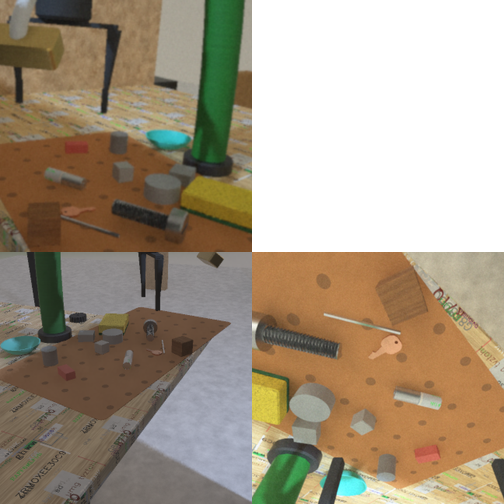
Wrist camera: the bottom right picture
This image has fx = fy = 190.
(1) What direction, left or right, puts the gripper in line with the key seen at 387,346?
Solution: My answer: left.
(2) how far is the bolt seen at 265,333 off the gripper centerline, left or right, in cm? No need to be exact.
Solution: 15 cm to the left to line up with the bolt seen at 265,333.
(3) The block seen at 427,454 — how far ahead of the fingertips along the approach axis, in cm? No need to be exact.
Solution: Approx. 11 cm.
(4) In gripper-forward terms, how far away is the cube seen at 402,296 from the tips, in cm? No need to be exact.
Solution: The cube seen at 402,296: 10 cm.
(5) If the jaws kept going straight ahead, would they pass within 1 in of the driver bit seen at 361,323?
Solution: No
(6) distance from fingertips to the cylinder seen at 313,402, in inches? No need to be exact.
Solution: 7 in from the fingertips.
